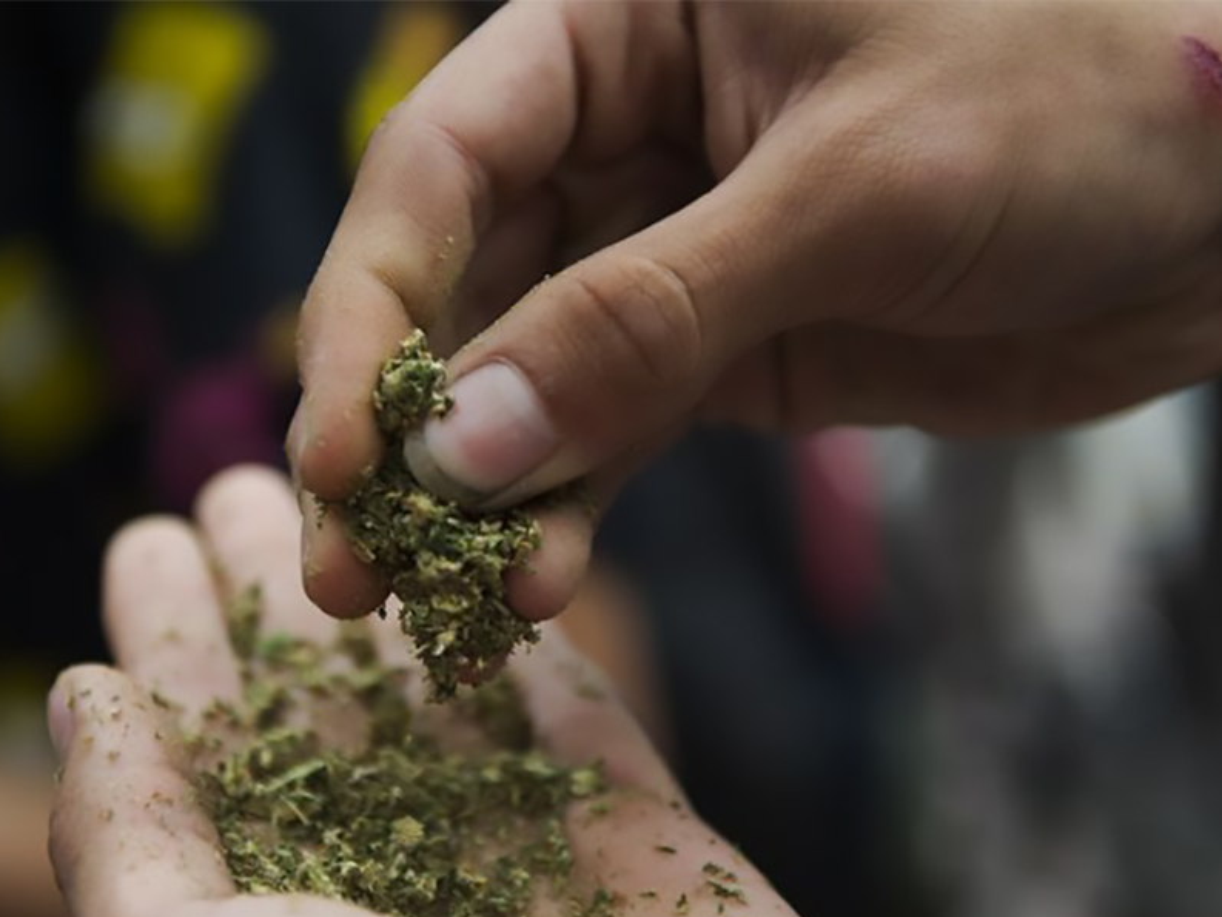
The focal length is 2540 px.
Q1. Which is farther away in this picture, the spot at (x=262, y=410) or the spot at (x=826, y=144)?
A1. the spot at (x=262, y=410)

Q2. Is distance camera to the ground herb pile at pixel (x=387, y=799) smaller than 300 mm? Yes or no?
A2. no

Q3. Distance from the ground herb pile at pixel (x=387, y=799) to the cannabis bud at pixel (x=436, y=537)?
A3. 46 mm

Q4. How far is the cannabis bud at pixel (x=436, y=537) from me, looking through this camera?
A4. 349 mm

